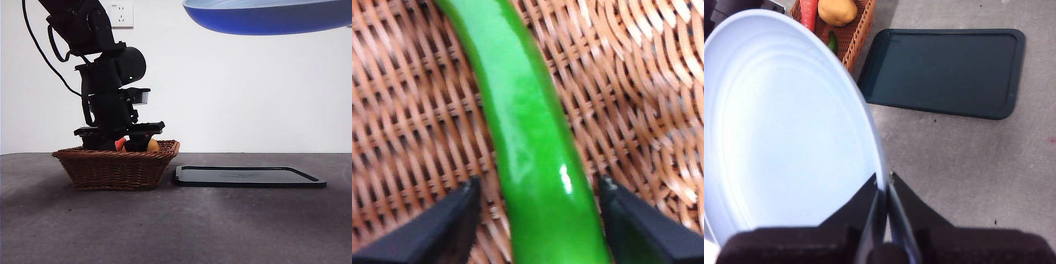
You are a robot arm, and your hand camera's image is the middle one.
Seen from the camera, the glossy green pepper located at (526, 163) lies at a depth of 11.0 centimeters.
In this image, the depth of point (701, 27) is roughly 10.7 centimeters.
The estimated depth of point (446, 12) from the camera is 11.9 centimeters.
